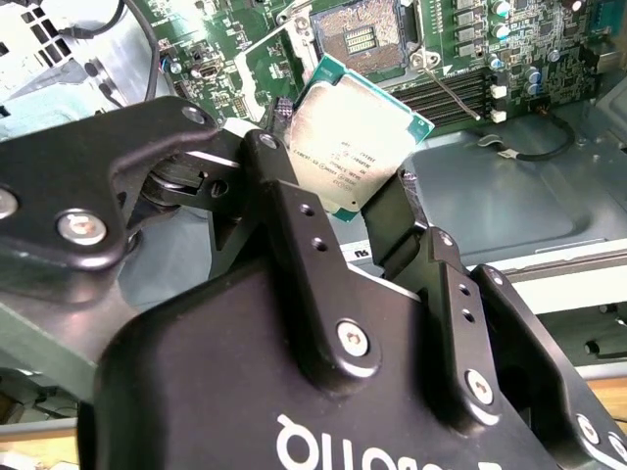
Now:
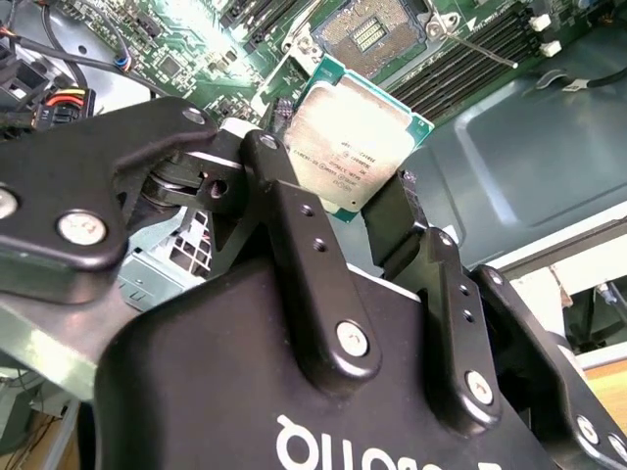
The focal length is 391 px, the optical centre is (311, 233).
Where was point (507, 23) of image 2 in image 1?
[474, 81]
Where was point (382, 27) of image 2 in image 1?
[374, 39]
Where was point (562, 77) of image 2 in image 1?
[499, 143]
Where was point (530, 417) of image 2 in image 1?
on the gripper
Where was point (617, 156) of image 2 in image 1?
[526, 220]
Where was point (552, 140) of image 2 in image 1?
[480, 191]
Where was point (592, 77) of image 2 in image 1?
[521, 151]
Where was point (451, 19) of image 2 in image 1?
[432, 57]
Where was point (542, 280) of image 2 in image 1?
hidden
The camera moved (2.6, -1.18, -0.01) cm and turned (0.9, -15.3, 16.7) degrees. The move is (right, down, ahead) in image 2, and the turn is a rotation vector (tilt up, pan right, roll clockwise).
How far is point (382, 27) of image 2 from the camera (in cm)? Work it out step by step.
In image 1: (374, 39)
Lens distortion: small
Corrected for the turn = (374, 39) rotated by (-0.9, 15.3, -16.7) degrees = (423, 9)
Disparity in x = 423 - 382 = 41 px
Pixels from centre = 423 - 311 = 112 px
Depth = (focal length * move right - pixels from centre * move ahead) / disparity = (391 * 2.6 - 112 * (-0.01)) / 41 = (1016.6 - (-1.12)) / 41 = 1017.72 / 41 = 24.8 cm
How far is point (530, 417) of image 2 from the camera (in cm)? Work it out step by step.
In image 1: it moves with the camera, so can't triangulate
Depth: about 9.3 cm
